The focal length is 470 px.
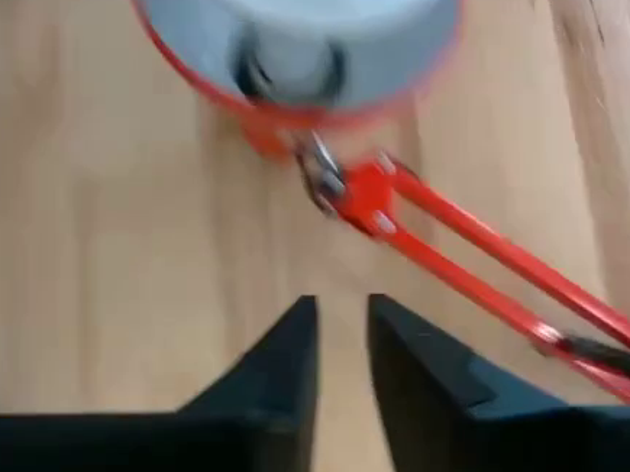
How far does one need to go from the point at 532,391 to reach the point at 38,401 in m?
0.316

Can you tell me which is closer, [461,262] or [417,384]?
[417,384]

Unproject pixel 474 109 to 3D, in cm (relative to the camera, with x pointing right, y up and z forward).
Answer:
(9.9, 7.9, 29.5)

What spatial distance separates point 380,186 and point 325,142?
0.146 ft

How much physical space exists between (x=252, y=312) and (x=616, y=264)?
216mm

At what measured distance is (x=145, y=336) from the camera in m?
0.292

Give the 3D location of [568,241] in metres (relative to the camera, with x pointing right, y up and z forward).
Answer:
(0.149, -0.003, 0.278)

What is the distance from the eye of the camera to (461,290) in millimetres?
275

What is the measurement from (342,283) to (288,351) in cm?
21.0

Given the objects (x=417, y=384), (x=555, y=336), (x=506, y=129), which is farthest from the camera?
(x=506, y=129)

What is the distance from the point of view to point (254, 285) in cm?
29.1

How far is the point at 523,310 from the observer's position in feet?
0.895

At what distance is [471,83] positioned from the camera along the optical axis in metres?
0.298

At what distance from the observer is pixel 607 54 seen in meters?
0.292

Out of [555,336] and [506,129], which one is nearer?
[555,336]

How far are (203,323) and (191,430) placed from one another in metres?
0.263

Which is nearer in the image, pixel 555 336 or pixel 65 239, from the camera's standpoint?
pixel 555 336

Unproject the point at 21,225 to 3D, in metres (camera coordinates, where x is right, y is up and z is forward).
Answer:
(-0.194, 0.007, 0.311)

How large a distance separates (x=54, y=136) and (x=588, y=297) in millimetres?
351

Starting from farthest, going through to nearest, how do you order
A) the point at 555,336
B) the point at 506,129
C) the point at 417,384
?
1. the point at 506,129
2. the point at 555,336
3. the point at 417,384

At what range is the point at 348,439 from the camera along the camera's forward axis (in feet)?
0.894

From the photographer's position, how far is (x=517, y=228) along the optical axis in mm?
282

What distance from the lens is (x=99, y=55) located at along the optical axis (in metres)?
0.324
